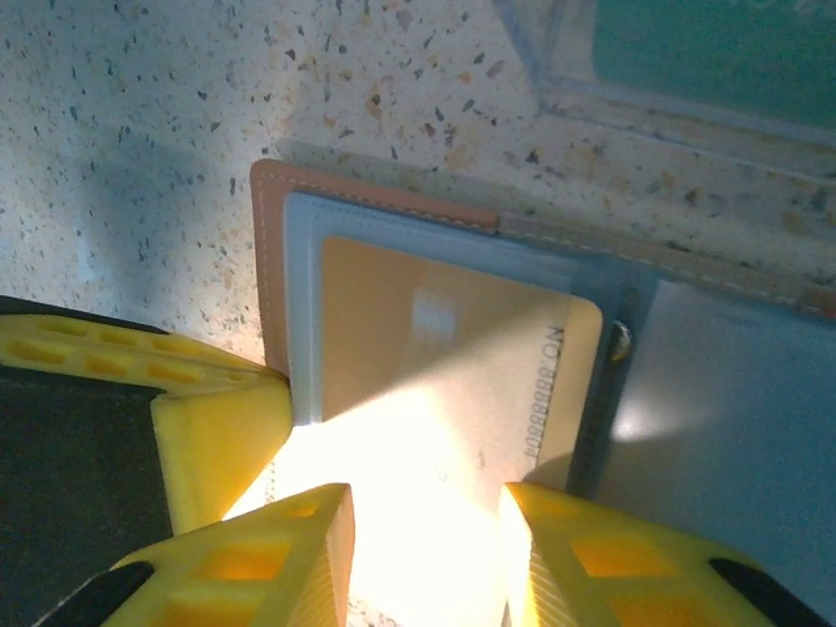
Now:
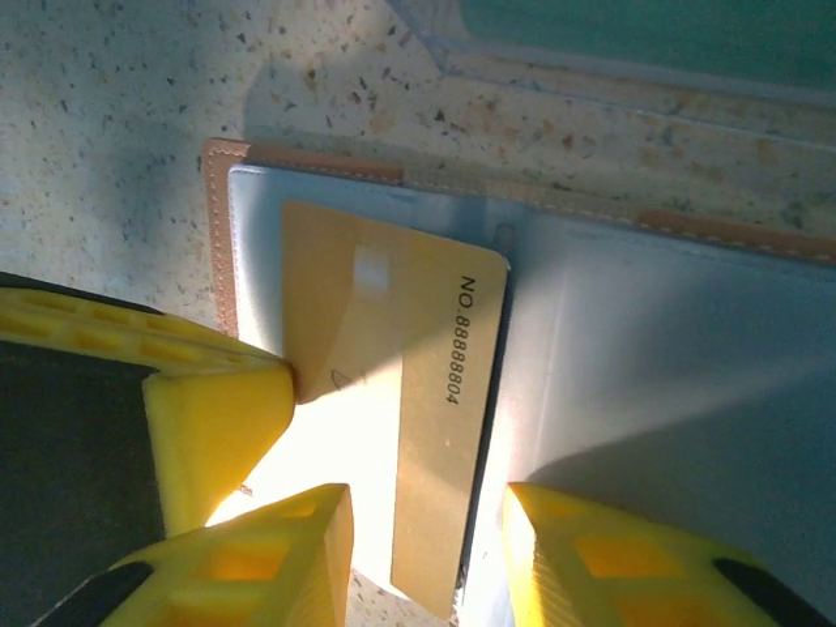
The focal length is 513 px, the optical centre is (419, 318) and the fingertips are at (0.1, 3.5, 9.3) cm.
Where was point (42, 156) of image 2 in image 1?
[46, 164]
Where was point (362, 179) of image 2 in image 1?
[448, 224]
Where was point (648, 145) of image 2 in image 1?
[793, 209]
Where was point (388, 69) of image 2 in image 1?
[472, 102]
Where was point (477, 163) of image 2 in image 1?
[575, 212]
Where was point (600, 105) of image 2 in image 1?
[736, 161]
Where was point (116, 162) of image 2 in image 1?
[134, 177]
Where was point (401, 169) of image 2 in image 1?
[498, 217]
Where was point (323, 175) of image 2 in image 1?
[398, 215]
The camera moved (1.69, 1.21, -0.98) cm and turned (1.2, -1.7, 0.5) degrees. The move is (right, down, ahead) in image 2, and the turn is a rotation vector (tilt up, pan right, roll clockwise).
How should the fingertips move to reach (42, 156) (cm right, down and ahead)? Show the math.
Same point in image 1: (46, 164)
Lens distortion: small
Corrected for the turn = (46, 164) rotated by (-1.2, 1.7, -0.5) degrees = (70, 182)
Shift in x = 70 - 42 = 28 px
Pixels from centre = 70 - 419 = -349 px
Depth = (focal length * move right - pixels from centre * move ahead) / shift = (513 * 1.69 - (-349) * (-0.98)) / 28 = (866.97 - 342.02) / 28 = 524.95 / 28 = 18.7 cm
Right of the camera ~ -13.9 cm
Down from the camera ~ -6.0 cm
Offset = (right, down, depth) - fingertips = (-13.9, -6.0, 18.7) - (0.1, 3.5, 9.3) = (-14.0, -9.5, 9.4) cm
Would closing now pinch that exact spot? no
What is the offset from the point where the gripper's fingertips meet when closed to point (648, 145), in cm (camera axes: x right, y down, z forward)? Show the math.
Same point in image 1: (793, 209)
Lens distortion: small
Corrected for the turn = (793, 209) rotated by (-1.2, 1.7, -0.5) degrees = (814, 214)
Shift in x = 814 - 648 = 166 px
Pixels from centre = 814 - 419 = 395 px
Depth = (focal length * move right - pixels from centre * move ahead) / shift = (513 * 1.69 - 395 * (-0.98)) / 166 = (866.97 - (-387.1)) / 166 = 1254.07 / 166 = 7.6 cm
Right of the camera = (x - centre x) * depth / focal length = (648 - 419) * 7.6 / 513 = 3.4 cm
Down from the camera = (y - centre y) * depth / focal length = (145 - 318) * 7.6 / 513 = -2.6 cm
Offset = (right, down, depth) - fingertips = (3.4, -2.6, 7.6) - (0.1, 3.5, 9.3) = (3.3, -6.1, -1.7) cm
Would closing now pinch that exact spot? no
